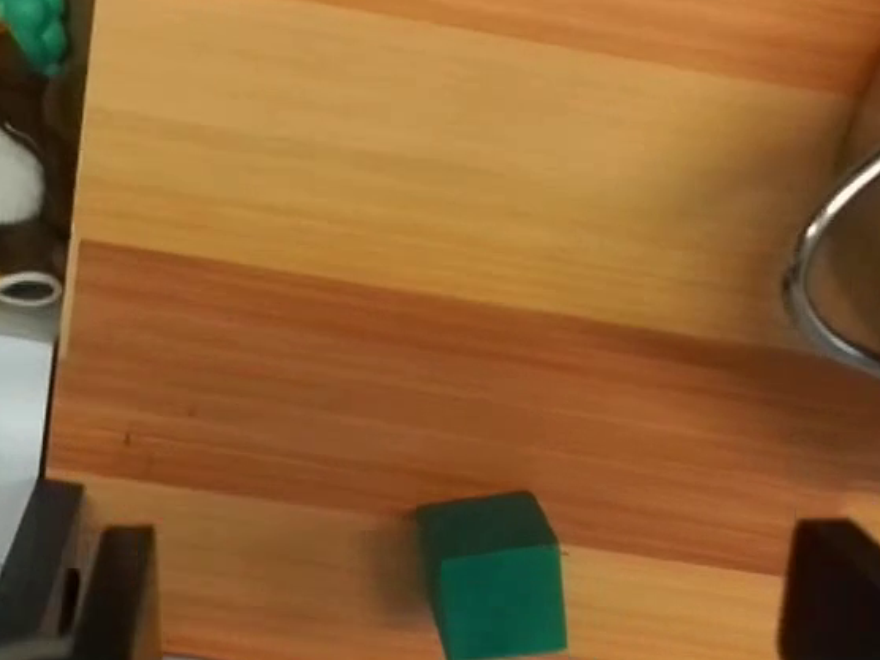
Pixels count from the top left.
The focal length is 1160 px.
**What is the distance between the camera and the cube? Answer in mm. Digits only.**
282

**the cube, width
Answer in mm. Digits only.**
33

